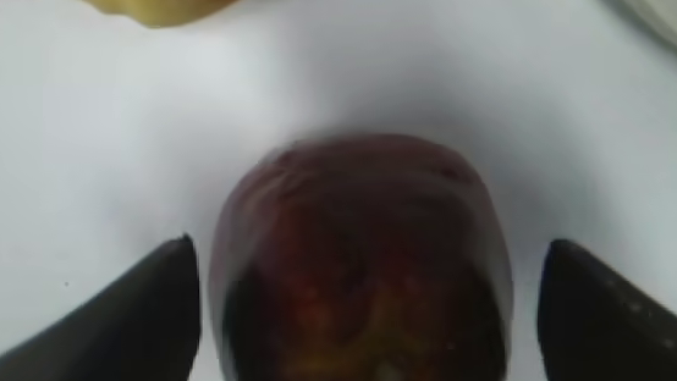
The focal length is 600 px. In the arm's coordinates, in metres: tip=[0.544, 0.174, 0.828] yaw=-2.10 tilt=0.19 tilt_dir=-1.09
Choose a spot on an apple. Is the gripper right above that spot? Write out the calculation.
Apple: pixel (361, 280)
Spot straight below the gripper: (367, 282)
Offset right in the image ≈ -0.004 m
Offset up in the image ≈ 0.013 m
Image right, in the arm's axes = (cos(yaw), sin(yaw)) = (cos(-2.10), sin(-2.10)) = (-0.505, -0.863)
Image up, in the arm's axes = (-sin(yaw), cos(yaw)) = (0.863, -0.505)
Move = offset right · image right + offset up · image up = -0.004 · (-0.505, -0.863) + 0.013 · (0.863, -0.505) = (0.013, -0.003) m
New position = tip + move = (0.544, 0.174) + (0.013, -0.003) = (0.557, 0.171) m
Distance to move = √(0.013² + (-0.003)²) = 0.013 m
Lined up (within 0.02 m)? 0.013 < 0.02, so yes
